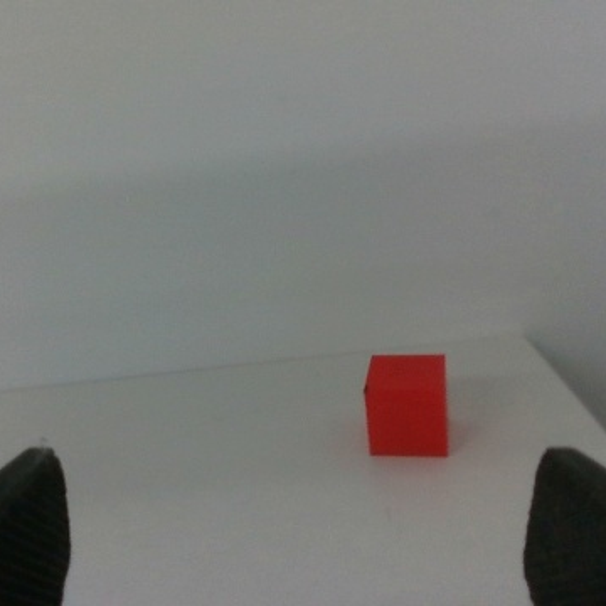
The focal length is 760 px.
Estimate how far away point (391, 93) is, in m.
0.585
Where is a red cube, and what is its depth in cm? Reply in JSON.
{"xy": [408, 404], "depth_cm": 48.2}
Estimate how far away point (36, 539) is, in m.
0.101
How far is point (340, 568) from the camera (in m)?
0.406
